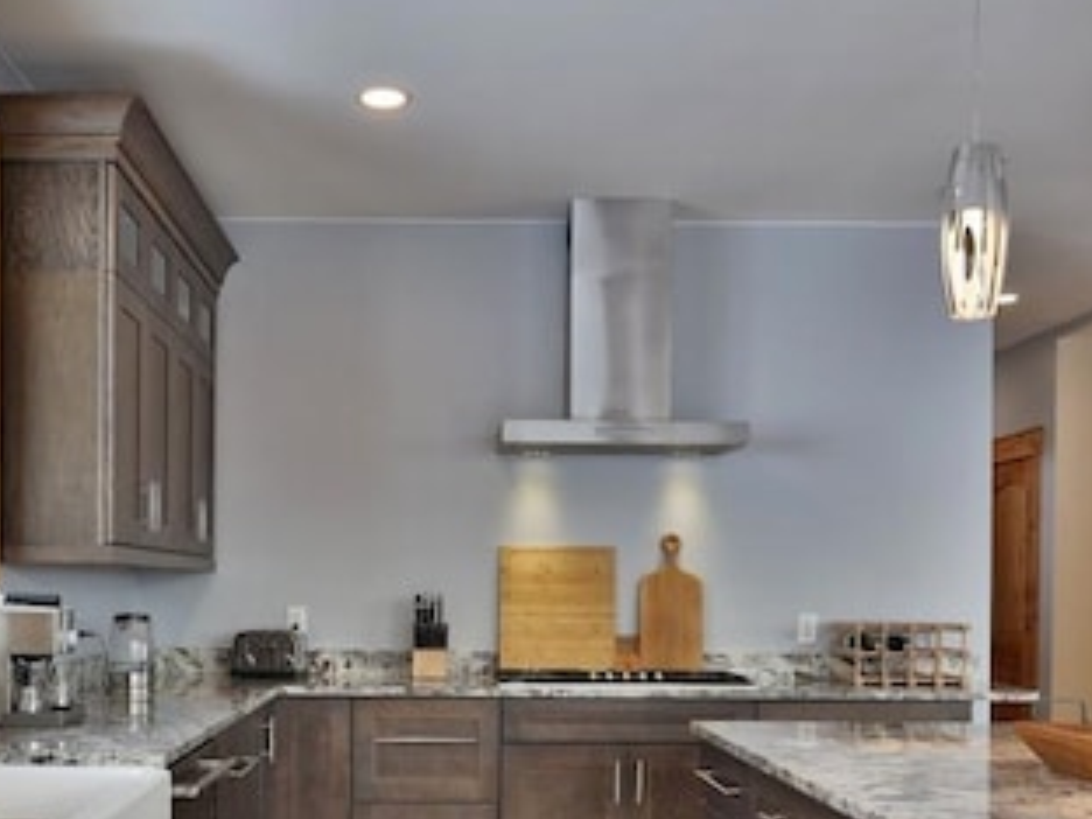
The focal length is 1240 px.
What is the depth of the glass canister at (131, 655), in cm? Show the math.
Endpoints: (128, 611), (136, 711)
Physical size ~ 33.7 cm
Apparent size = sqrt((136 - 128)**2 + (711 - 611)**2) = 100 px
Distance = focal length * physical size / apparent size = 1240 * 33.7 / 100 = 417.9 cm
